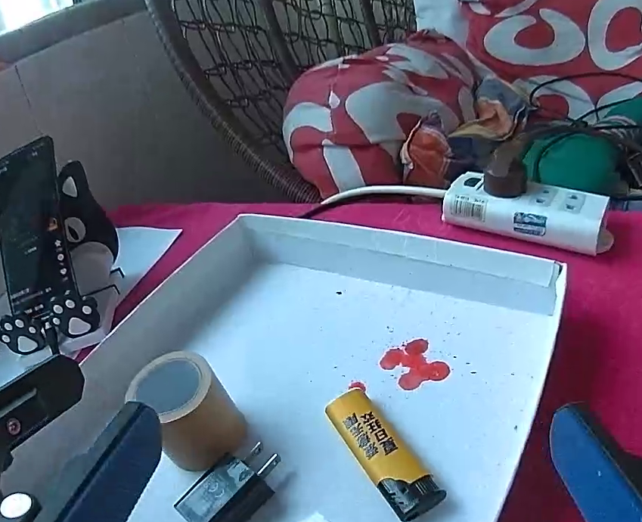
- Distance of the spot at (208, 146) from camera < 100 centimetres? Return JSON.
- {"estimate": true}
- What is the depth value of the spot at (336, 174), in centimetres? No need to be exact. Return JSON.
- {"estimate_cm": 43}
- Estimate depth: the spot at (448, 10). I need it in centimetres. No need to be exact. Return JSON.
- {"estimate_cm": 68}
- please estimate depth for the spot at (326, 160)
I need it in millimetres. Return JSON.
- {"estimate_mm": 438}
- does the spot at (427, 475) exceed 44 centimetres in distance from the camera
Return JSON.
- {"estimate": false}
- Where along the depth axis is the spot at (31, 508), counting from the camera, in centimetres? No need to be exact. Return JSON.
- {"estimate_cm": 6}
